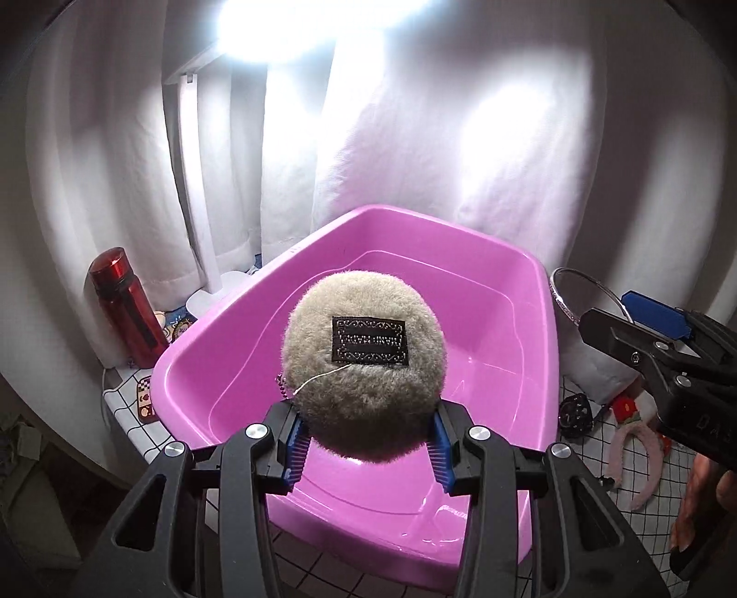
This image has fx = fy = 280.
Prompt: What's the depth to the pink plastic tub?
Response: 0.238 m.

Prompt: how wide the black woven label is?
Response: 0.015 m.

Prompt: What would the black woven label measure tip to tip?
Response: 0.024 m.

Prompt: The black woven label or the red bottle, which one's closer?
Response: The black woven label.

